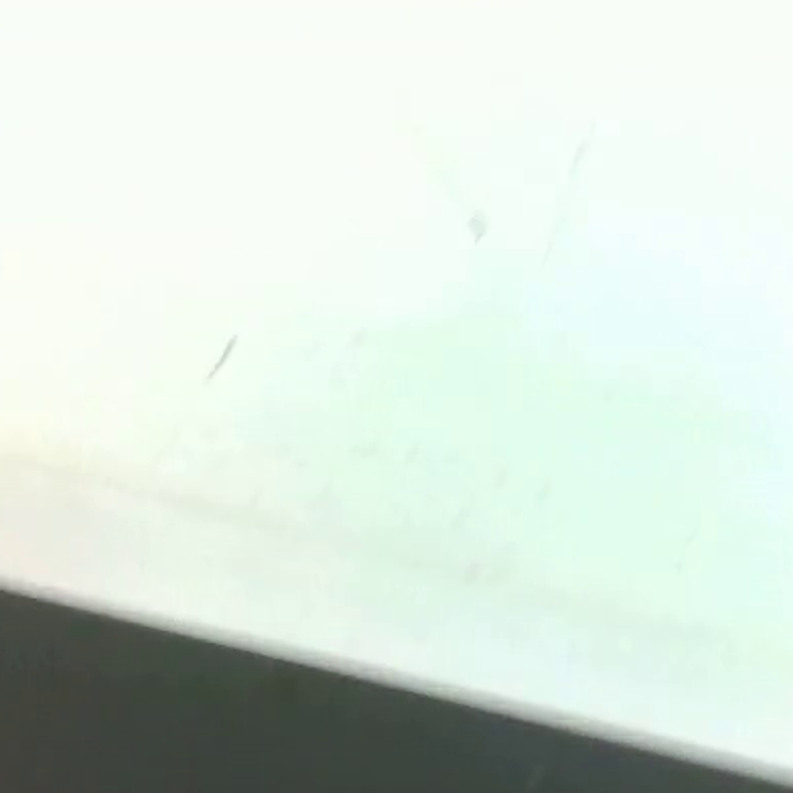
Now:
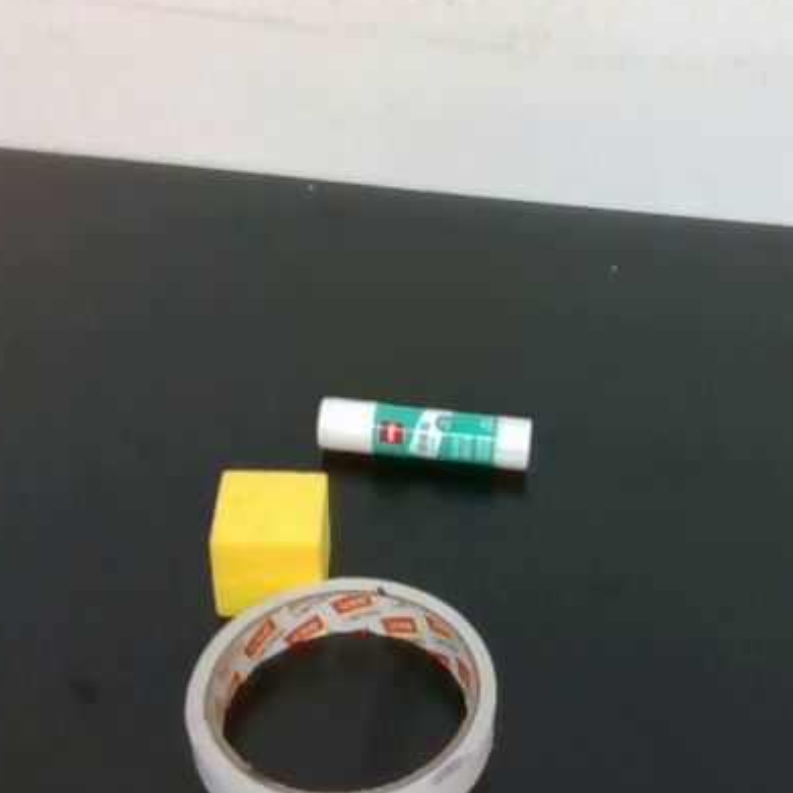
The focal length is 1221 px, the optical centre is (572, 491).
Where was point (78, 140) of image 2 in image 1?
[68, 593]
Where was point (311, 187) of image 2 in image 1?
[271, 664]
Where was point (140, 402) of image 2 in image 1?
out of view
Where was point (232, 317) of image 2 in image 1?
[172, 786]
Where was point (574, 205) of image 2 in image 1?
[507, 711]
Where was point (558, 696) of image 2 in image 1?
out of view
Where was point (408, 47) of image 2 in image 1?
[384, 560]
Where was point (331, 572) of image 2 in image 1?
out of view
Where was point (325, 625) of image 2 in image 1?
out of view
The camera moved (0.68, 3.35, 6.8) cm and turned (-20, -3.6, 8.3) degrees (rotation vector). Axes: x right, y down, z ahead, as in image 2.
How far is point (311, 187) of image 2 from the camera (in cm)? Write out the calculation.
In image 1: (271, 664)
Lens distortion: small
Without the rotation = (271, 664) rotated by (20, 3.6, -8.3) degrees = (347, 271)
Parallax in y = 271 - 187 = 84 px
Pixels from centre = 271 - 491 = -220 px
Depth = (focal length * move down - pixels from centre * move ahead) / parallax = (1221 * 3.35 - (-220) * 6.8) / 84 = (4090.35 - (-1496)) / 84 = 5586.35 / 84 = 66.5 cm
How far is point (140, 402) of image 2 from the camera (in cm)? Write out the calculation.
In image 1: out of view, so can't triangulate
Depth by eye ~ 52.4 cm
